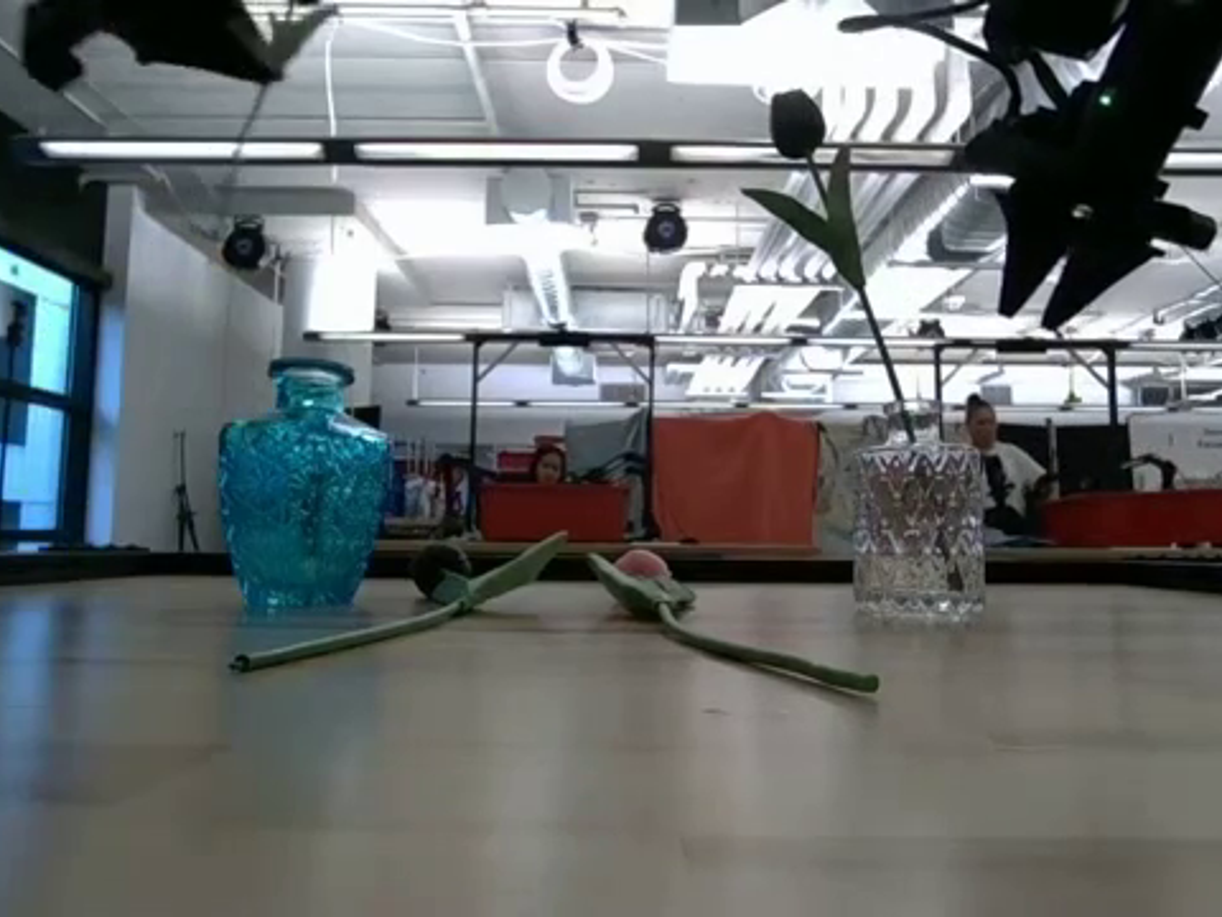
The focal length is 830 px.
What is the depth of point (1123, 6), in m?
0.510
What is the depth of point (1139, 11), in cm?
48.4
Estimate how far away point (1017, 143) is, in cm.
47.1
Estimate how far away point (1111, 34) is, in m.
0.517
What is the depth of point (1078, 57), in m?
0.525
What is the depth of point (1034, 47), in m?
0.529
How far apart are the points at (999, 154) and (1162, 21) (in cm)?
11.5
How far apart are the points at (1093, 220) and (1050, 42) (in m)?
0.118
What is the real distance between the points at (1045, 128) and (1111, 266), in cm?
9.8
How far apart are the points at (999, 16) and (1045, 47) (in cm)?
3.5
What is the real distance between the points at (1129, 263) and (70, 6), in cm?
64.4
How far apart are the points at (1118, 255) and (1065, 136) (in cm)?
8.4
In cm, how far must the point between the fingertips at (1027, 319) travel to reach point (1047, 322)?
1.9
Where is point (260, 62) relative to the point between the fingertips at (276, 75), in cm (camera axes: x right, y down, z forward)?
0.2, 0.5, -2.6
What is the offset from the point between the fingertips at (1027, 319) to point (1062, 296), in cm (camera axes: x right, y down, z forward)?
2.4, -1.5, 0.0
